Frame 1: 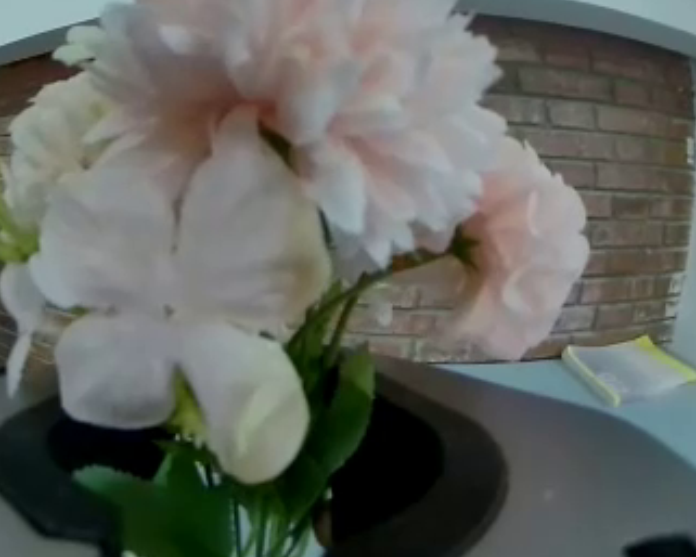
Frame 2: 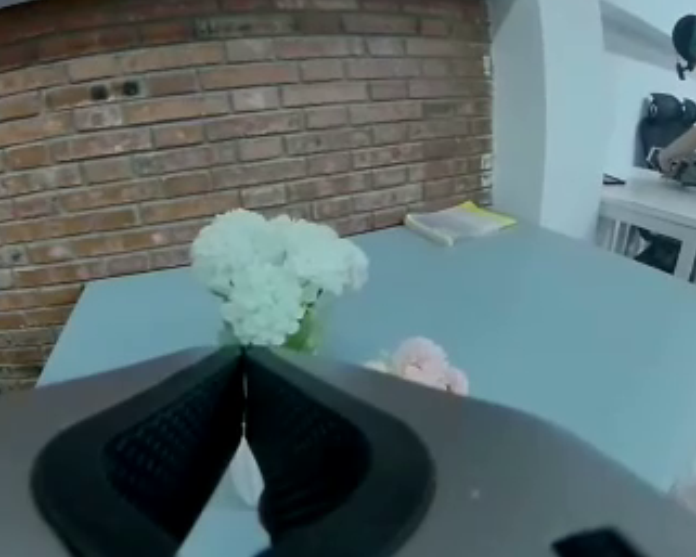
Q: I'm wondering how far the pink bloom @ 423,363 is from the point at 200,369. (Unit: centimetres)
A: 31.6 cm
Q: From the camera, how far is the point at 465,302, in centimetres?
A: 63.1 cm
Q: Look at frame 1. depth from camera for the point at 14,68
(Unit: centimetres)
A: 43.9 cm
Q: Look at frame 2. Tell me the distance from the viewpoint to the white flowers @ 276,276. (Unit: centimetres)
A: 18.6 cm
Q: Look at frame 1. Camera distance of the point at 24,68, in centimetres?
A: 44.5 cm
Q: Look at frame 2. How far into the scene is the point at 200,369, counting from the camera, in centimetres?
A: 9.2 cm
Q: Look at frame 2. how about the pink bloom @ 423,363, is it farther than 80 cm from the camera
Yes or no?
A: no
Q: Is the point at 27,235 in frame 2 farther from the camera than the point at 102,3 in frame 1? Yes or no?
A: yes
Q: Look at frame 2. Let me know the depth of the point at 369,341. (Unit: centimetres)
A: 53.9 cm
